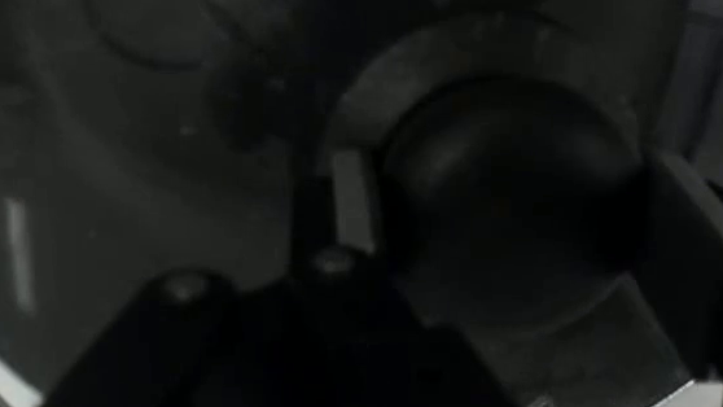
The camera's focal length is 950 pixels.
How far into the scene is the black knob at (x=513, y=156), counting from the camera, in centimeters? approximately 15 cm
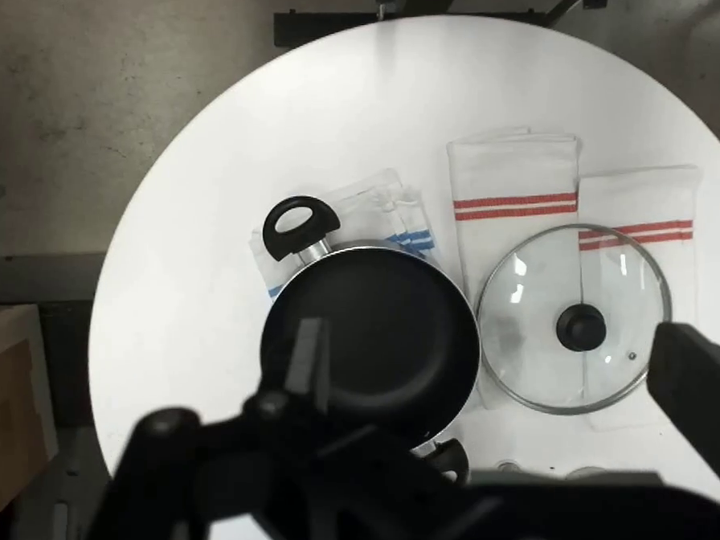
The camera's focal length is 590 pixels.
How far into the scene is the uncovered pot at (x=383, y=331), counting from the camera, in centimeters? approximately 75 cm
